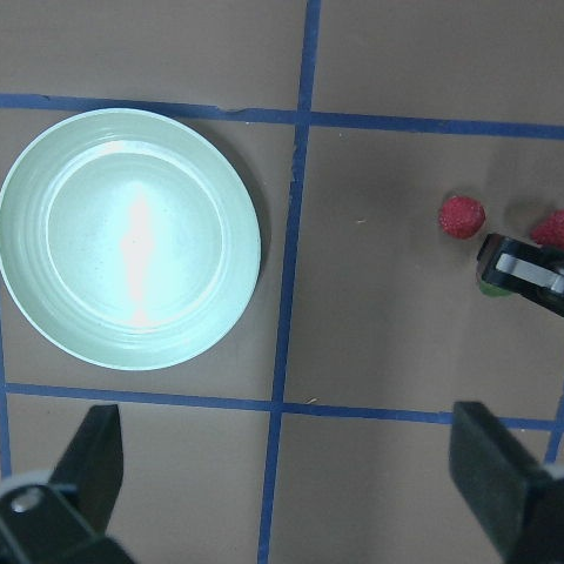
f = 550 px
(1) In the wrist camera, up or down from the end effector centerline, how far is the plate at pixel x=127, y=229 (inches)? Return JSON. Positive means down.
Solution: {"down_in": -1}
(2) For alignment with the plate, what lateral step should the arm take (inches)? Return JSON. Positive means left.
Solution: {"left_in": 4}
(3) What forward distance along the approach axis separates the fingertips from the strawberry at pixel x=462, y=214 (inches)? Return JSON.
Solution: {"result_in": 9}
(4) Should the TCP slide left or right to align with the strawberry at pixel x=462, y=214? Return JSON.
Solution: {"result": "right"}
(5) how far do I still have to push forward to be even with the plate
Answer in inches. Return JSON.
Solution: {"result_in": 10}
